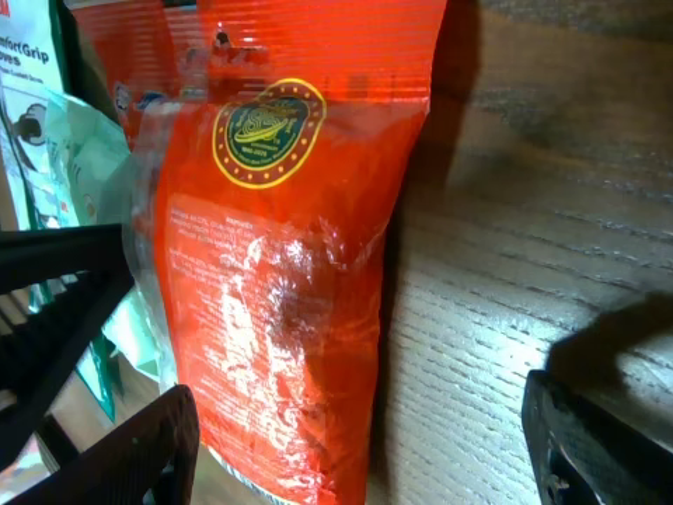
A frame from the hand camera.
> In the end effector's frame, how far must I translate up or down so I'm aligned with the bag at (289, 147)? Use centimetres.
up 5.0 centimetres
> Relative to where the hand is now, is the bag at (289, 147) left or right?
left
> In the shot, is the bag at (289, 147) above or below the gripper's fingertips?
above
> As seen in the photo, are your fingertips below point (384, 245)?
yes
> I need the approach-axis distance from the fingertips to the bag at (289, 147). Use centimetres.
2.8 centimetres
